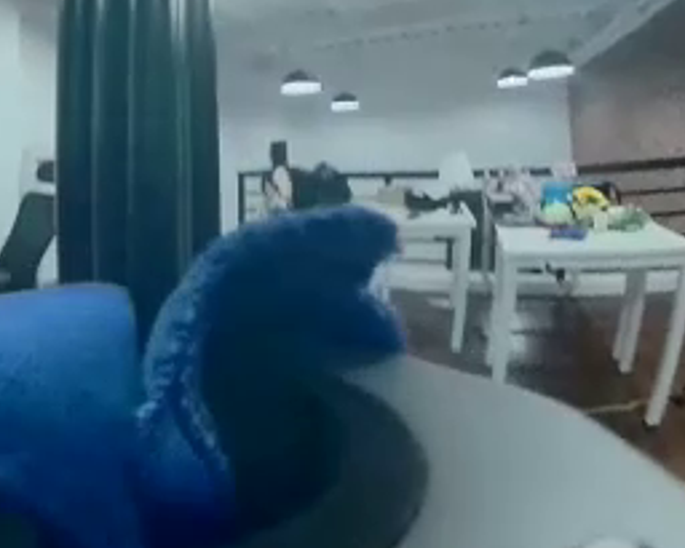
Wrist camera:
Less than 800 centimeters from the camera: is that where the surface at (418, 306) is? (yes/no) yes
Less than 900 centimeters from the camera: is that where the surface at (239, 161) is? (yes/no) yes
Less than 300 centimeters from the camera: is that where the surface at (507, 348) is? (yes/no) yes
